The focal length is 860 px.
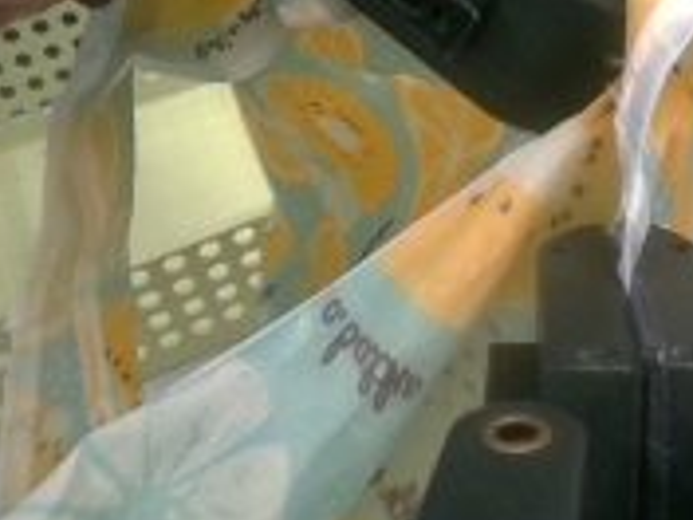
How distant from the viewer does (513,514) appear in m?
0.060

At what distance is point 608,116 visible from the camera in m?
0.099

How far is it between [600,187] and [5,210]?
453mm

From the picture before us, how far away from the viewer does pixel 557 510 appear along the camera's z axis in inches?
2.37

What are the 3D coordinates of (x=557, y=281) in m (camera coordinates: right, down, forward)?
(0.024, 0.002, 0.093)

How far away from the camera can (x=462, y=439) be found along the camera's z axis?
0.227 ft

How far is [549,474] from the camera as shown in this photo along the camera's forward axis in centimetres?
6.4

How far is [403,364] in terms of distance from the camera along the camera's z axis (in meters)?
0.107

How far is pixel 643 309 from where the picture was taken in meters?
0.085

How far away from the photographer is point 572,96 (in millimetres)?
110

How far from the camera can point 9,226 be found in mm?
500

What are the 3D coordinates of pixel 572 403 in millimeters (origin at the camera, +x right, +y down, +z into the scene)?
(21, 13, 76)

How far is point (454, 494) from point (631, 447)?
2.2cm

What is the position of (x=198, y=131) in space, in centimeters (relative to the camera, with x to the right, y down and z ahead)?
(-8.3, -7.5, 53.1)

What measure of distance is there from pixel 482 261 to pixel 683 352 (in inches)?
1.38
